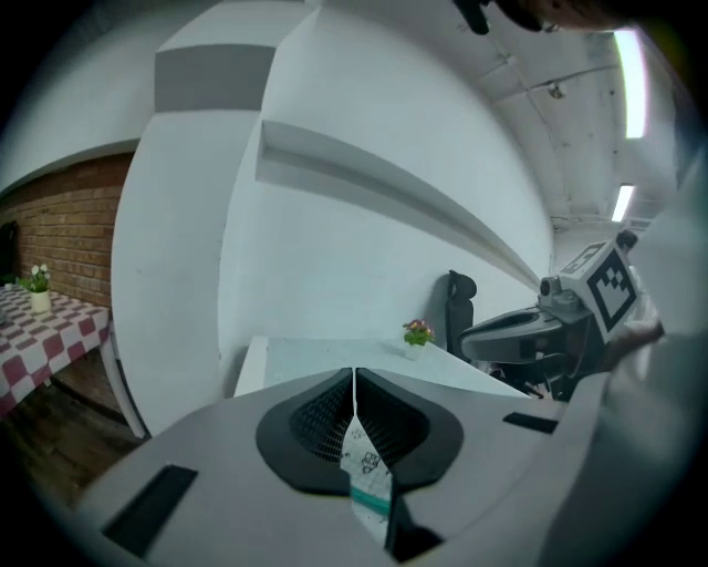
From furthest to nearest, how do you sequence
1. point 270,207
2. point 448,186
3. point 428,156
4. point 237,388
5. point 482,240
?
point 482,240
point 448,186
point 428,156
point 270,207
point 237,388

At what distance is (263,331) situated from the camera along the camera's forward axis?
0.59m

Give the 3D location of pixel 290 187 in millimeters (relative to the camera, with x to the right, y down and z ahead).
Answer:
(-242, -373, 568)

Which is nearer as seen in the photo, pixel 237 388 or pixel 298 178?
pixel 237 388

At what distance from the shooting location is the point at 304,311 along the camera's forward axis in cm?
65.1

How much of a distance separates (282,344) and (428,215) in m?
0.96

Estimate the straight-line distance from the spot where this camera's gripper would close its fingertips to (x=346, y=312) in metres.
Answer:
0.62

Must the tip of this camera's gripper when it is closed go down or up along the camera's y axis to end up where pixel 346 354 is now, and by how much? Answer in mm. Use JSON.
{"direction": "down", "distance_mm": 198}

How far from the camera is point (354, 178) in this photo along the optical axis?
664 millimetres

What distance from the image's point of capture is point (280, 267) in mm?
595

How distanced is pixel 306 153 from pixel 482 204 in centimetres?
105.5

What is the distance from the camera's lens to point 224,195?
1.127 feet

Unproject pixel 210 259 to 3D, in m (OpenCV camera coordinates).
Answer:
(-0.371, -0.064, 0.355)

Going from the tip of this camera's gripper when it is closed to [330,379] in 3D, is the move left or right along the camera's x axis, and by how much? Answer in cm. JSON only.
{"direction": "left", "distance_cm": 2.2}

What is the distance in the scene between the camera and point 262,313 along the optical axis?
23.05 inches

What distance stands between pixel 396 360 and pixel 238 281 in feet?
2.12

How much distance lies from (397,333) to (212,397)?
850mm

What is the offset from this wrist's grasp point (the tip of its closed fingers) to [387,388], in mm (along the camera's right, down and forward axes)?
(9, -2, -36)

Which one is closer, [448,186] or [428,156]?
[428,156]

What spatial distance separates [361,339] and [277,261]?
0.48 metres

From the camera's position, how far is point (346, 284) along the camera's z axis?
712 mm

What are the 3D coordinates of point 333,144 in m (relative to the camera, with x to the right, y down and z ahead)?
(-0.071, -0.499, 0.490)

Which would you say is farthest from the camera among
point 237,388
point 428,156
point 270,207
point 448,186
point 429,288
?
point 429,288

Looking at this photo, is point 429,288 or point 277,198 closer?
point 277,198

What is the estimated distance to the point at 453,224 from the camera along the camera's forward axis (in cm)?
95.9

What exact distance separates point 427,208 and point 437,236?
174 mm

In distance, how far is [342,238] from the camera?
0.68 m
